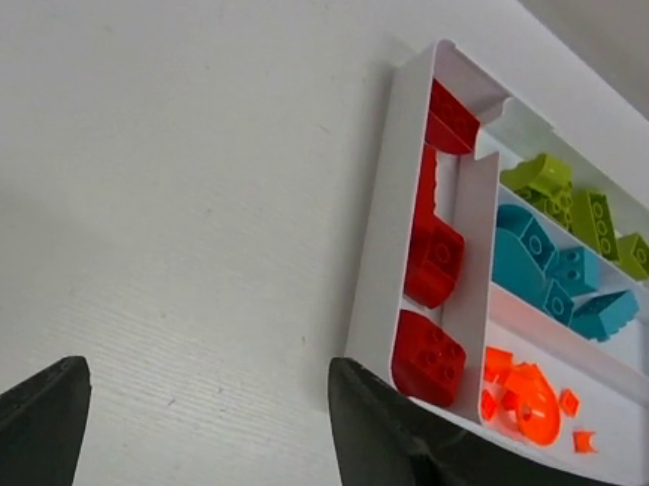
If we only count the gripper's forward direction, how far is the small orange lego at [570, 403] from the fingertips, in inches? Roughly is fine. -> 6 in
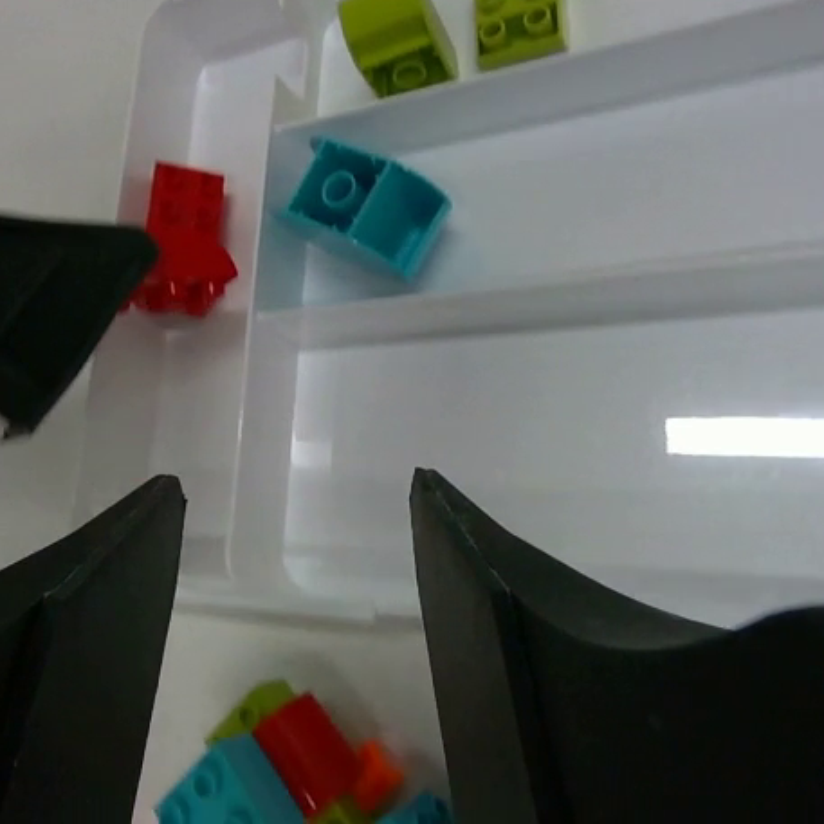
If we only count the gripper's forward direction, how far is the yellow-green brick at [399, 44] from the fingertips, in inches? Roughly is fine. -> 7 in
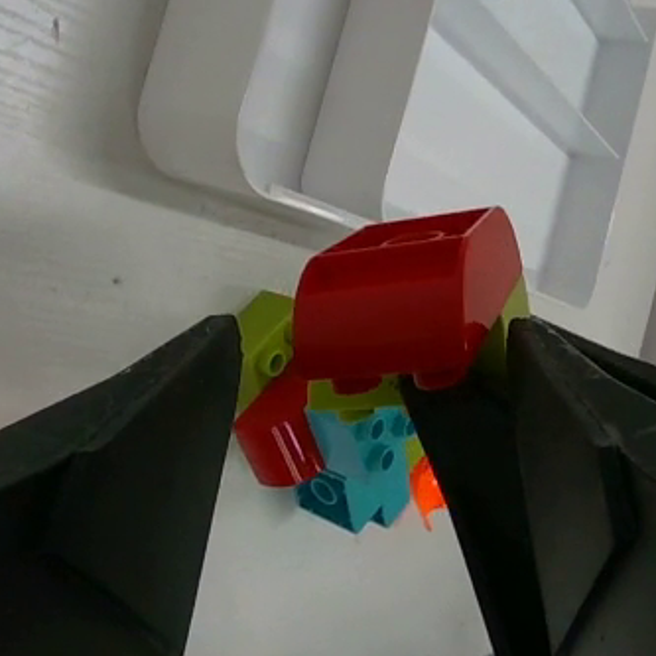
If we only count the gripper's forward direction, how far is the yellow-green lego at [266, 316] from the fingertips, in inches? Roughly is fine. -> 3 in
